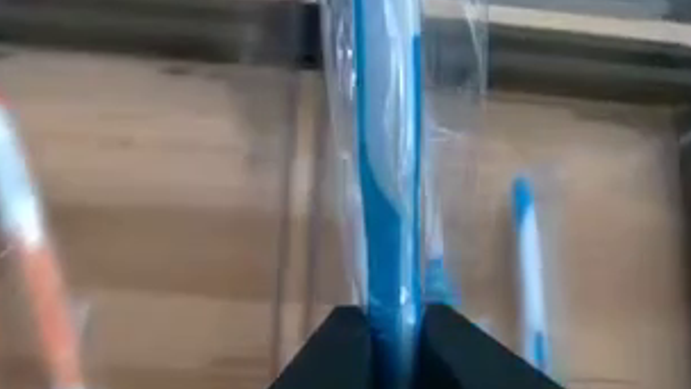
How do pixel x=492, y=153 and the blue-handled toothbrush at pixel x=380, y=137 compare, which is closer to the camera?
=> The closer one is the blue-handled toothbrush at pixel x=380, y=137.
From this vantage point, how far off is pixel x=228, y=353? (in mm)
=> Depth: 265 mm.
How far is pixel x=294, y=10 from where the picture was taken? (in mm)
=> Roughly 300 mm.
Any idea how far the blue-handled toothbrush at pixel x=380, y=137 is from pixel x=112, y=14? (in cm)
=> It's about 22.3 cm.
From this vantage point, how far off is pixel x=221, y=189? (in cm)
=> Around 28.4 cm.
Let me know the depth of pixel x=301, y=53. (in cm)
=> 30.3 cm.
